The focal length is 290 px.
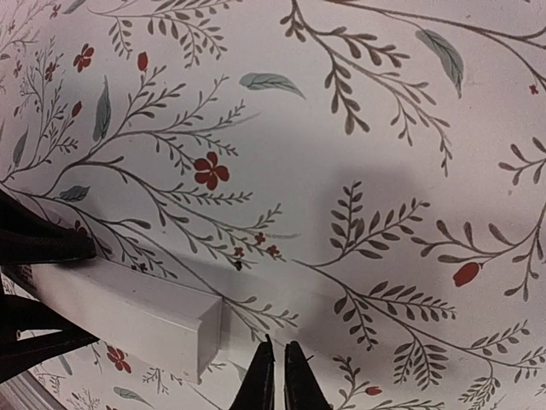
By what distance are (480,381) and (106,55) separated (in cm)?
23.1

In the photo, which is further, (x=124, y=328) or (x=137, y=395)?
(x=137, y=395)

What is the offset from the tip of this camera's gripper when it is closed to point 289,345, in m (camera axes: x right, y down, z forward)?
(0.004, -0.006, -0.007)

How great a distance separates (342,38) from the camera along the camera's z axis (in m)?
0.090

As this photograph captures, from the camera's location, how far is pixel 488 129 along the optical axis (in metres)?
0.080

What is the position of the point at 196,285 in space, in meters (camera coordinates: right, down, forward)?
(-0.032, 0.034, 0.113)

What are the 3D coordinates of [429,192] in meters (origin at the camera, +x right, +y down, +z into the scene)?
(0.052, -0.003, 0.088)

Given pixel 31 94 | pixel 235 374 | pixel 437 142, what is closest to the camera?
pixel 437 142

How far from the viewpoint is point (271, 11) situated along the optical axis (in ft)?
0.313

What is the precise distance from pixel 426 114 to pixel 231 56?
74 mm

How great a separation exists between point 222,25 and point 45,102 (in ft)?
0.403

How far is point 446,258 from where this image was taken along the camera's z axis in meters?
0.088

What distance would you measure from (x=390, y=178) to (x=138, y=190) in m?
0.100

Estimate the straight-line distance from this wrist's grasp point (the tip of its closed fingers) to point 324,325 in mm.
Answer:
20

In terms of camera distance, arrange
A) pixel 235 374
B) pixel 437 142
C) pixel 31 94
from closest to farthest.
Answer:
pixel 437 142 < pixel 235 374 < pixel 31 94

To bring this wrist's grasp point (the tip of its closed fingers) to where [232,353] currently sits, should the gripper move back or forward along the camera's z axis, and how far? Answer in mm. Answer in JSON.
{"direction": "forward", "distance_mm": 19}

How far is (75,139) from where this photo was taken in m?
0.126

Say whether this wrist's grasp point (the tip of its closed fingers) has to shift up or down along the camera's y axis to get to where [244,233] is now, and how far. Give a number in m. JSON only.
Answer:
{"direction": "up", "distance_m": 0.041}

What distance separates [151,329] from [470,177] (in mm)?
123

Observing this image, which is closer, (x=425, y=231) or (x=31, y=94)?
(x=425, y=231)

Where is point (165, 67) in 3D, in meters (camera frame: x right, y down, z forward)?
(-0.046, -0.057, 0.108)

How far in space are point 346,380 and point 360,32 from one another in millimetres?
133

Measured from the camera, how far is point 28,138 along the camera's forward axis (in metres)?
0.139

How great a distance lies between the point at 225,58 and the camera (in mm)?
102

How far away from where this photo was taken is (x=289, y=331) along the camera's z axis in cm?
10.5

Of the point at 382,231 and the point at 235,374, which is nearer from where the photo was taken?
the point at 382,231

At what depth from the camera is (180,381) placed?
122 mm
